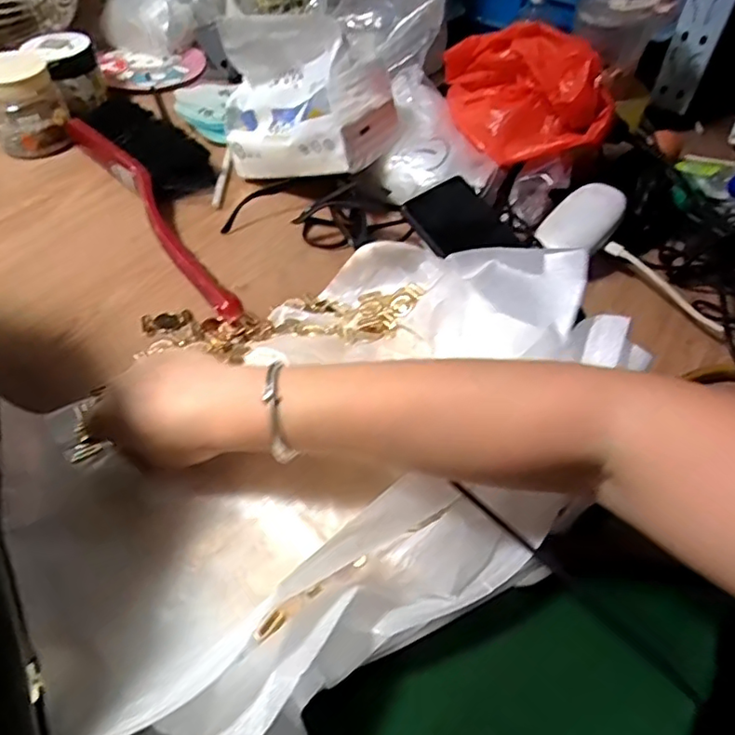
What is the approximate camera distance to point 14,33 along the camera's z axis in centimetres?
77.0

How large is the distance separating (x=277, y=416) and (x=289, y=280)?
259 mm

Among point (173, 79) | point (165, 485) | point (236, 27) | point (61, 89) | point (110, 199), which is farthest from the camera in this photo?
point (173, 79)

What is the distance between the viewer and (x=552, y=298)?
1.178 feet

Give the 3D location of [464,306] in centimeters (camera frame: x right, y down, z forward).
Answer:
(6.7, -4.2, 40.8)

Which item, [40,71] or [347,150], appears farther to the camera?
[40,71]

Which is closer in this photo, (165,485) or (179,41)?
(165,485)

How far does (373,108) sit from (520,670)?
471 mm

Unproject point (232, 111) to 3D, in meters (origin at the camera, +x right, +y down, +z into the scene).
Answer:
(-0.136, -0.257, 0.591)

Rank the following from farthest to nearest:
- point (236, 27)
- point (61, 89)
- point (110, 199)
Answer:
1. point (61, 89)
2. point (110, 199)
3. point (236, 27)

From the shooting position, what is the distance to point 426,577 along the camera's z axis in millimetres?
327

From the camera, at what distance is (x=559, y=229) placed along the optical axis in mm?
543

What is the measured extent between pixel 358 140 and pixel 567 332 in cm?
30.0

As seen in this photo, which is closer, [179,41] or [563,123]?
[563,123]

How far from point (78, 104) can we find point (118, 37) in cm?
19.0

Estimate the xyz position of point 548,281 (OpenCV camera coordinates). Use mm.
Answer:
(113, -54, 366)

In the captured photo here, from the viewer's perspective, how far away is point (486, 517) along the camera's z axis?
0.341m

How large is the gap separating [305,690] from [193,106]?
0.666m

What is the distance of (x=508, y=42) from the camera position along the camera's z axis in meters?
0.558

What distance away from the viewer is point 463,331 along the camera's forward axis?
41.2 centimetres

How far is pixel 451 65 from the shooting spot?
24.11 inches

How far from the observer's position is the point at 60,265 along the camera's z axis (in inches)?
22.11

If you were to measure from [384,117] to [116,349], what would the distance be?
327 millimetres
